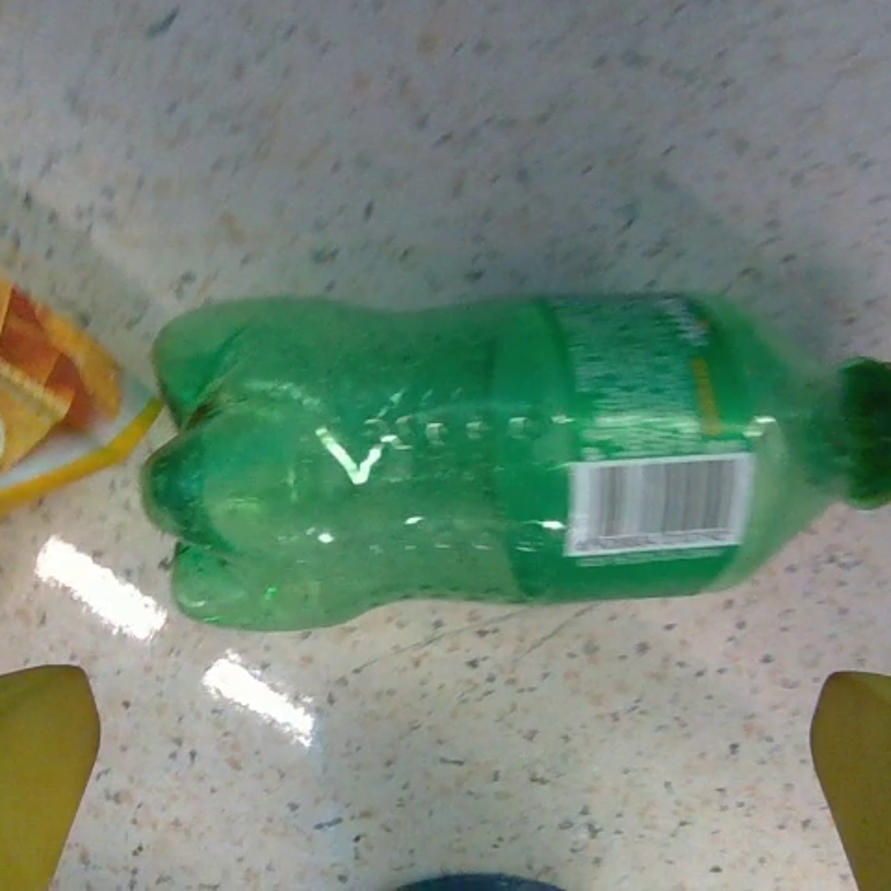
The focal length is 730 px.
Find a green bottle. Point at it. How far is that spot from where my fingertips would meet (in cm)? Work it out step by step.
Where the fingertips would meet: at (451, 710), depth: about 9.3 cm
Green bottle: at (479, 455), depth: about 11.8 cm
Forward = object depth - fingertip depth = 11.8 - 9.3 = 2.5 cm
Right of the fingertips: about 0.5 cm
Down from the fingertips: about -3.2 cm
Total distance = sqrt(forward^2 + right^2 + down^2) = sqrt(2.5^2 + 0.5^2 + (-3.2)^2) = 4.1 cm
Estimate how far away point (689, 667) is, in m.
0.191
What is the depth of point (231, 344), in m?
0.128
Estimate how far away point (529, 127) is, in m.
0.168
